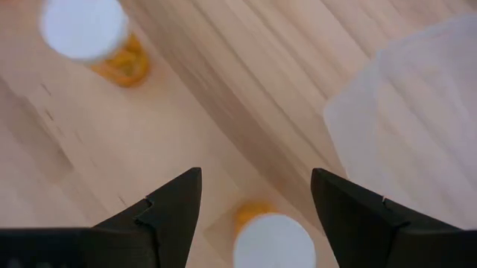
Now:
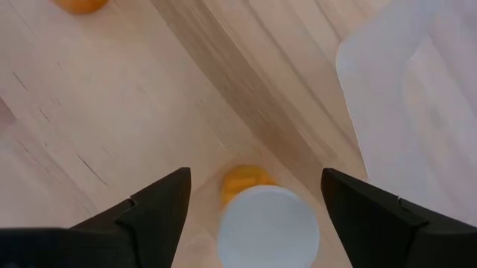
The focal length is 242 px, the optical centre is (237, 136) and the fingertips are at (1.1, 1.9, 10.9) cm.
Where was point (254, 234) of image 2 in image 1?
[261, 252]
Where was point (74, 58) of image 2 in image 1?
[120, 119]
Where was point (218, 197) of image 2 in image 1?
[232, 229]
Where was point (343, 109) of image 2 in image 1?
[331, 151]
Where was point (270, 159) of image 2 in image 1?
[273, 194]
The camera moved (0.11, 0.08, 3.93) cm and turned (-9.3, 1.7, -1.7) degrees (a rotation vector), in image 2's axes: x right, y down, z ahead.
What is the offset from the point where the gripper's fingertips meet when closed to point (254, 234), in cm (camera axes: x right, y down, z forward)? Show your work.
Same point in image 1: (261, 252)
Lens distortion: small
With the camera's turn undone = (261, 252) rotated by (9.3, -1.7, 1.7) degrees = (250, 207)
Parallax in y = 207 - 234 = -27 px
Pixels from centre = 207 - 136 = 71 px
Depth = (focal length × move down - pixels from centre × move ahead) / parallax = (242 × 0.08 - 71 × 3.93) / (-27) = (19.36 - 279.03) / (-27) = -259.67 / (-27) = 9.6 cm
Right of the camera = (x - centre x) × depth / focal length = (254 - 237) × 9.6 / 242 = 0.7 cm
Down from the camera = (y - centre y) × depth / focal length = (234 - 136) × 9.6 / 242 = 3.9 cm
From the fingertips = (right, down, depth) - fingertips = (0.7, 3.9, 9.6) - (1.1, 1.9, 10.9) = (-0.4, 2.0, -1.3) cm
Between the fingers? maybe
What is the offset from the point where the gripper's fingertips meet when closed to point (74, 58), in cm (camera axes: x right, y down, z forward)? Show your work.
Same point in image 1: (120, 119)
Lens distortion: small
With the camera's turn undone = (120, 119) rotated by (9.3, -1.7, 1.7) degrees = (109, 74)
Parallax in x = 109 - 74 = 35 px
Pixels from centre = 109 - 237 = -128 px
Depth = (focal length × move right - pixels from centre × move ahead) / parallax = (242 × 0.11 - (-128) × 3.93) / 35 = (26.62 - (-503.04)) / 35 = 529.66 / 35 = 15.1 cm
Right of the camera = (x - centre x) × depth / focal length = (74 - 237) × 15.1 / 242 = -10.2 cm
Down from the camera = (y - centre y) × depth / focal length = (58 - 136) × 15.1 / 242 = -4.9 cm
From the fingertips = (right, down, depth) - fingertips = (-10.2, -4.9, 15.1) - (1.1, 1.9, 10.9) = (-11.3, -6.8, 4.2) cm
Between the fingers? no
